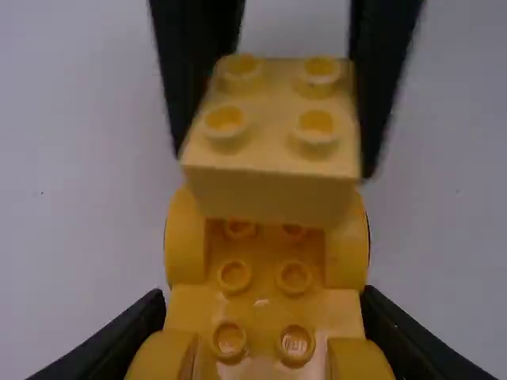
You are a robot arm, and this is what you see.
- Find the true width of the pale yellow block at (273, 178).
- It's about 3.5 centimeters across.
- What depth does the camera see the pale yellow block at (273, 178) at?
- Roughly 6.1 centimeters from the viewpoint.
